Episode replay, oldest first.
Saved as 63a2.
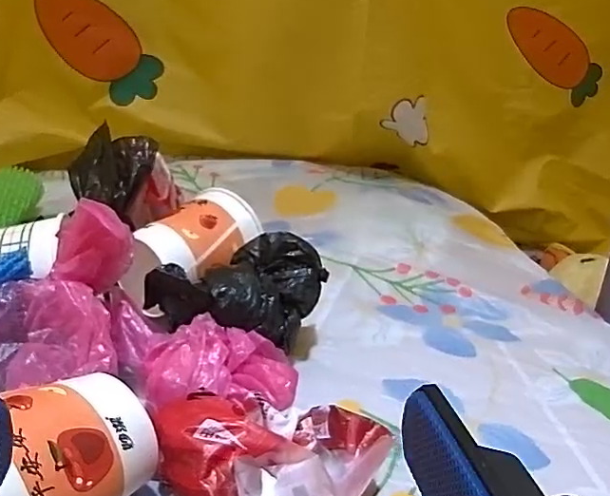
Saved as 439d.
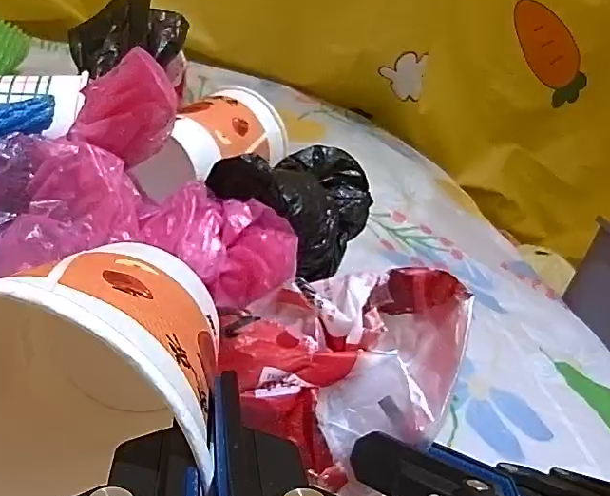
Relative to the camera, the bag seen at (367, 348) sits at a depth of 19.3 cm.
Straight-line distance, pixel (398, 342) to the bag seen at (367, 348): 1.2 cm.
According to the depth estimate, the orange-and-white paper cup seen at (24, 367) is 13.5 cm from the camera.
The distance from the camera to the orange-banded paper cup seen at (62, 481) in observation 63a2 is 16.9 cm.
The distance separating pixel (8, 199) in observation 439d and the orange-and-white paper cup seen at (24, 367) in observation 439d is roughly 9.1 cm.
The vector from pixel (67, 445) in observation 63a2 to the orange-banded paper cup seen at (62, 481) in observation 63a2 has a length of 1.3 cm.
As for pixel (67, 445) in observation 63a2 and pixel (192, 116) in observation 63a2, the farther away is pixel (192, 116) in observation 63a2.
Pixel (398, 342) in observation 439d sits 19.6 cm from the camera.
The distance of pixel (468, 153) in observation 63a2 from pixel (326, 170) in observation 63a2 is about 18.5 cm.
